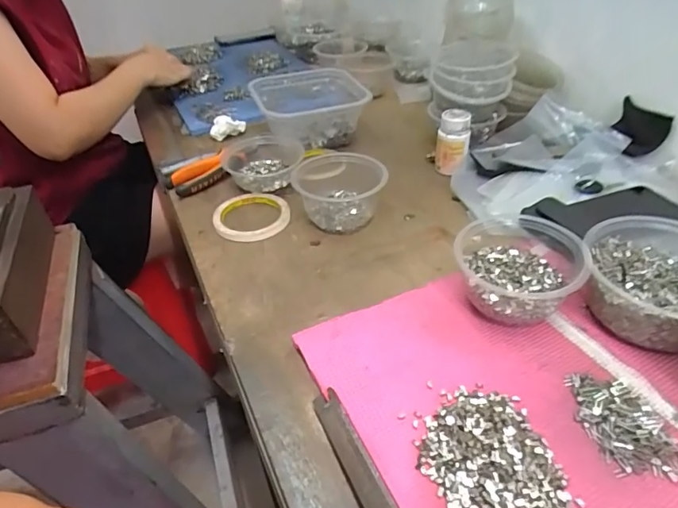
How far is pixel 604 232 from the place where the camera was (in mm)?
445

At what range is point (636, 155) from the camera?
0.64 meters

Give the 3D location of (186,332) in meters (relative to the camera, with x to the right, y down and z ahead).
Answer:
(-0.402, 0.209, 1.232)

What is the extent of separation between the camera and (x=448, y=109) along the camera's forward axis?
64.8cm

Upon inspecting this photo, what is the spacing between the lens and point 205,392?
3.239 feet

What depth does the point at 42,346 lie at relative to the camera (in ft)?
1.64

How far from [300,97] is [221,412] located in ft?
2.27

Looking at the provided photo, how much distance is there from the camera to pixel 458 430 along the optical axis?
1.140ft

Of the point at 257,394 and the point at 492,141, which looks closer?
the point at 257,394

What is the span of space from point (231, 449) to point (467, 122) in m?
0.85

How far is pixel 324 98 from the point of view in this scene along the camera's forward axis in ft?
2.79

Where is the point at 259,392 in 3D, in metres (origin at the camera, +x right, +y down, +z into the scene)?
(-0.069, 0.120, 0.405)

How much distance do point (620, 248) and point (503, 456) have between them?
0.24 m

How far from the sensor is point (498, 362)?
404mm

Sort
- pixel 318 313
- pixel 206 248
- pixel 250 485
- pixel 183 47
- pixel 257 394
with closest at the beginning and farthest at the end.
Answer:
1. pixel 257 394
2. pixel 318 313
3. pixel 206 248
4. pixel 250 485
5. pixel 183 47

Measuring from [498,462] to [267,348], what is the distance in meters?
0.22

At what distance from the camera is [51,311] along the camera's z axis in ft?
1.80

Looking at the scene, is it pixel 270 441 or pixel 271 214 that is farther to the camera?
pixel 271 214

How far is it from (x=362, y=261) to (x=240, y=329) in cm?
16.0

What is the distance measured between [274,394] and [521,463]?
201 millimetres

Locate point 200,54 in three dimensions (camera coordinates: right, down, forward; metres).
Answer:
(-0.319, -0.460, 1.073)

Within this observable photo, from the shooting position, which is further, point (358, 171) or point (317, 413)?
point (358, 171)

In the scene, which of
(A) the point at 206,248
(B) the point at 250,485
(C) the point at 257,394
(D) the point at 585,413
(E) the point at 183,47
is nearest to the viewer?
(D) the point at 585,413
